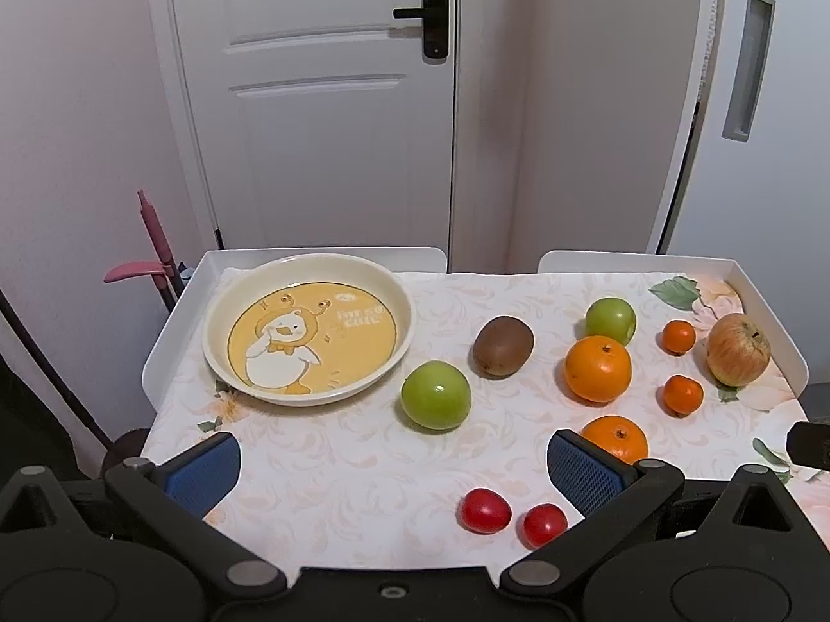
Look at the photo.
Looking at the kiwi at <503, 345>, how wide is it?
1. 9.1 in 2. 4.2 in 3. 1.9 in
3
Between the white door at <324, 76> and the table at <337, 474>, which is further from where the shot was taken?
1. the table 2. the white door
2
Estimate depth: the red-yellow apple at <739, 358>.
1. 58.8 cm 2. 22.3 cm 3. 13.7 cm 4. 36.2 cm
4
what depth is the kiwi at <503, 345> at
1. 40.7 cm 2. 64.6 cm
1
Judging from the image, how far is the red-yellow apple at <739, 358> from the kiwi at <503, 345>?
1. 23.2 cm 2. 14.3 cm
1
